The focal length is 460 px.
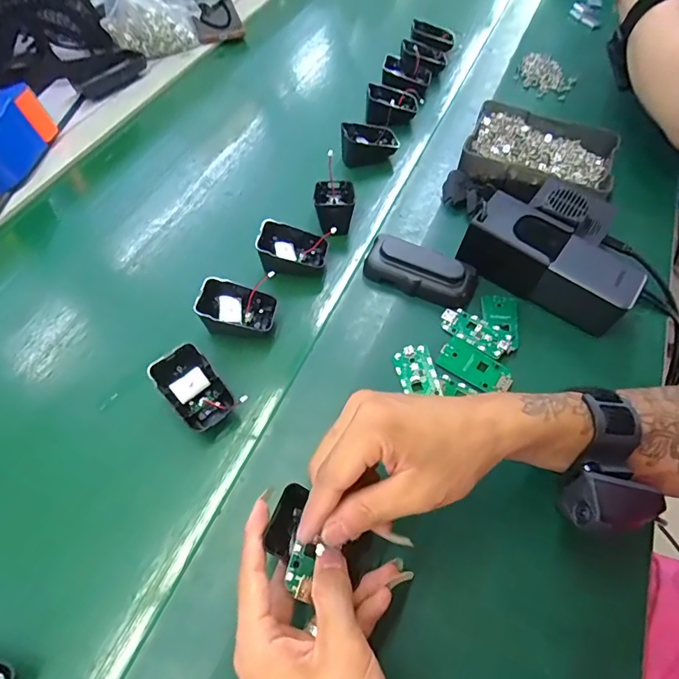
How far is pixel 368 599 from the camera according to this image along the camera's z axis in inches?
10.86

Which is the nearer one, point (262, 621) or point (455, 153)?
point (262, 621)

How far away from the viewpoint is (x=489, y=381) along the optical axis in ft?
1.292

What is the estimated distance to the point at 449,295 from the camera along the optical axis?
433 millimetres

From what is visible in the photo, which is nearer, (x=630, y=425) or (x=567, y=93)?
(x=630, y=425)

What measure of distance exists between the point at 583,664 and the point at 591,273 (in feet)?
0.969

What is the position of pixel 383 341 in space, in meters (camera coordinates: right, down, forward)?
(0.041, 0.002, 0.419)

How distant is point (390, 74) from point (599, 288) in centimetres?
43.7

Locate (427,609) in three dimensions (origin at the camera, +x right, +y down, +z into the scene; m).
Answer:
(0.059, 0.180, 0.303)

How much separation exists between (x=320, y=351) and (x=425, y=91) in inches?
18.15

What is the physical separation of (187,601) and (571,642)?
0.250 meters

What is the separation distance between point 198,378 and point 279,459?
0.099m

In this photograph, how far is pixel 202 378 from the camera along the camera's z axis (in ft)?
1.256

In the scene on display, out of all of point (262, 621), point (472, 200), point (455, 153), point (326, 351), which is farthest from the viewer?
point (455, 153)

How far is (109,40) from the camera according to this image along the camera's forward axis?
0.723 meters

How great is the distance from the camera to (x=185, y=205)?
53.3 cm

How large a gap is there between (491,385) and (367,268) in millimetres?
163

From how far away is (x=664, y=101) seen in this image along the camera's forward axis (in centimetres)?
51.0

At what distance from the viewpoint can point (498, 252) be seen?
0.428 metres

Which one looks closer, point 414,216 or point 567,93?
point 414,216

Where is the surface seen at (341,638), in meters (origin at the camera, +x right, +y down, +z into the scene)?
(0.001, 0.152, 0.232)

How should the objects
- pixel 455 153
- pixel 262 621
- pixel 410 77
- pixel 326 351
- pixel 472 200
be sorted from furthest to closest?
1. pixel 410 77
2. pixel 455 153
3. pixel 472 200
4. pixel 326 351
5. pixel 262 621

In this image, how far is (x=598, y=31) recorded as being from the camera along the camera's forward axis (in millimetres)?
794
